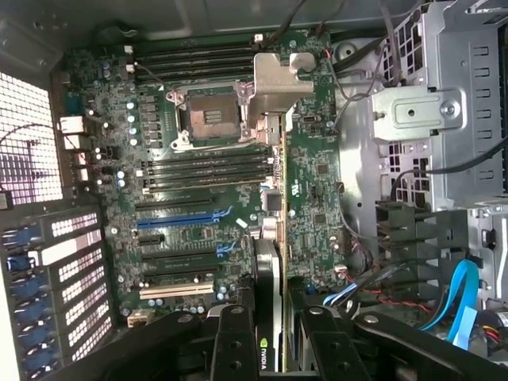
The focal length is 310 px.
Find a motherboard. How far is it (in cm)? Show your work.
Location: (191, 182)
Edges: (87, 185), (338, 163)
Apparent size = sqrt((338 - 87)^2 + (185 - 163)^2) = 252 px
Real size: about 29.5 cm
Distance from the camera = focal length * real size / apparent size = 310 * 29.5 / 252 = 36.3 cm
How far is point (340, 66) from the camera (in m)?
0.370
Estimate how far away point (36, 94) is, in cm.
30.2
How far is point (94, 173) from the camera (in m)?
0.359
